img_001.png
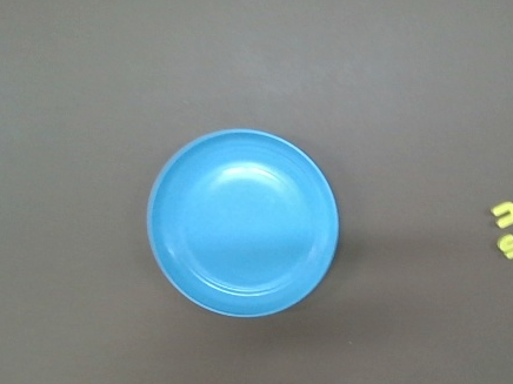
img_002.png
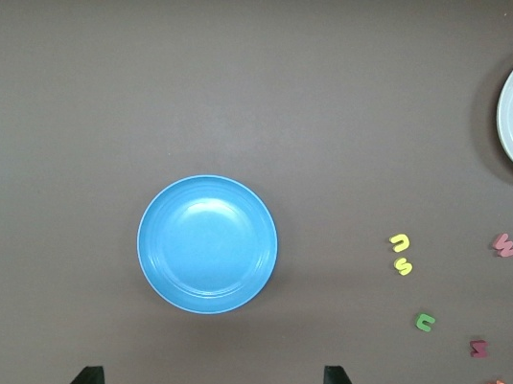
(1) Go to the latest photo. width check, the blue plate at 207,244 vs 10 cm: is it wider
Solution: yes
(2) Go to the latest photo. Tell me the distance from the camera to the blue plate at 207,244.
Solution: 54.3 cm
